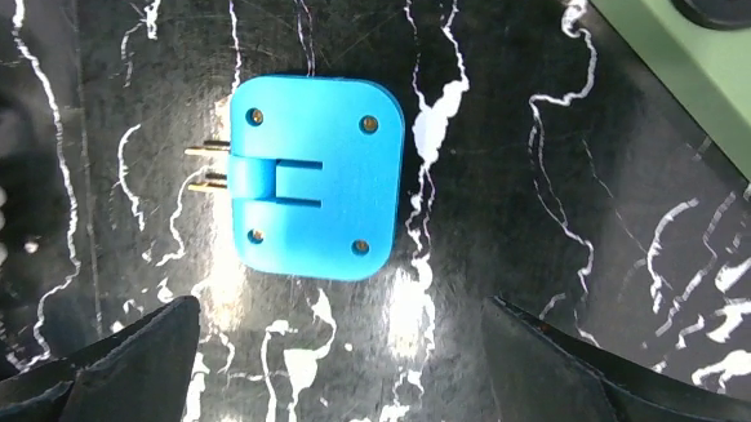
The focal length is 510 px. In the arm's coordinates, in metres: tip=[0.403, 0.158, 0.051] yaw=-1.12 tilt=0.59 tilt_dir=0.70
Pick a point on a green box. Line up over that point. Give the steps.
Green box: at (648, 20)
Going straight down, the gripper lands at: (349, 281)
Gap right in the image ≈ 0.078 m
Gap up in the image ≈ 0.078 m
Image right, in the arm's axes = (cos(yaw), sin(yaw)) = (cos(-1.12), sin(-1.12)) = (0.436, -0.900)
Image up, in the arm's axes = (-sin(yaw), cos(yaw)) = (0.900, 0.436)
Move = gap right × image right + gap up × image up = 0.078 × (0.436, -0.900) + 0.078 × (0.900, 0.436) = (0.104, -0.036) m
New position = tip + move = (0.403, 0.158) + (0.104, -0.036) = (0.507, 0.122) m
Length of the move = √(0.104² + (-0.036)²) = 0.110 m
Lined up before moving (within 0.02 m)? 0.110 ≥ 0.02, so no
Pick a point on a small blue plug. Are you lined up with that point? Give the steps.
Small blue plug: at (314, 177)
Going straight down, the gripper lands at: (349, 281)
Gap right in the image ≈ -0.011 m
Gap up in the image ≈ 0.035 m
Image right, in the arm's axes = (cos(yaw), sin(yaw)) = (cos(-1.12), sin(-1.12)) = (0.436, -0.900)
Image up, in the arm's axes = (-sin(yaw), cos(yaw)) = (0.900, 0.436)
Move = gap right × image right + gap up × image up = -0.011 × (0.436, -0.900) + 0.035 × (0.900, 0.436) = (0.027, 0.025) m
New position = tip + move = (0.403, 0.158) + (0.027, 0.025) = (0.430, 0.183) m
Length of the move = √(0.027² + 0.025²) = 0.037 m
Lined up (within 0.02 m)? 0.037 ≥ 0.02, so no
